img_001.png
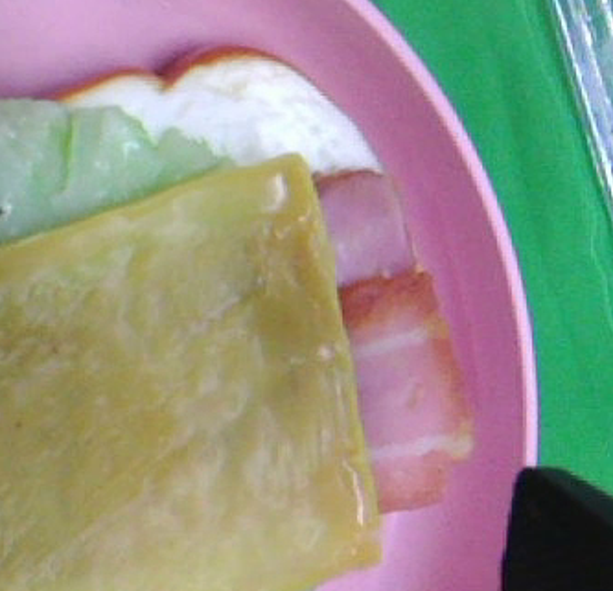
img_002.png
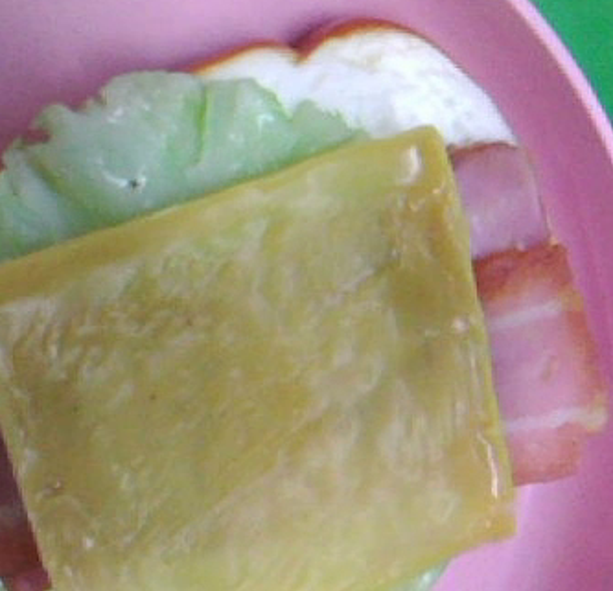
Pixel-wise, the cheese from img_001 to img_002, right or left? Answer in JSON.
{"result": "right"}

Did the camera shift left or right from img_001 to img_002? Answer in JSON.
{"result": "left"}

